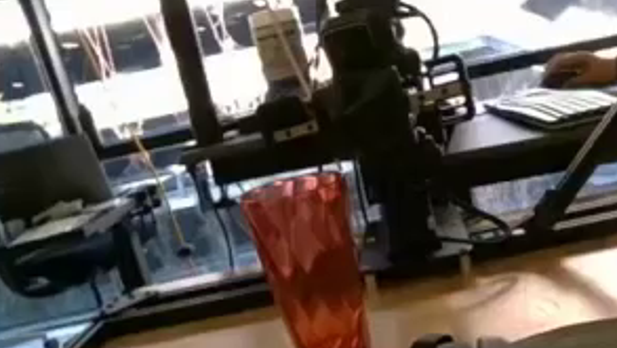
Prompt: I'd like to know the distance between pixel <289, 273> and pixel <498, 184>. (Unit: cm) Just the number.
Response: 54

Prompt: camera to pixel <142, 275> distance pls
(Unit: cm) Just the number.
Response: 239

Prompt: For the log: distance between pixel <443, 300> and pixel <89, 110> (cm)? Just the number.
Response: 303

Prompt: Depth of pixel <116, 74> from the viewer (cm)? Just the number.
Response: 338

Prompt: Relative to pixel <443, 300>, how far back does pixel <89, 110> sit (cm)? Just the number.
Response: 277

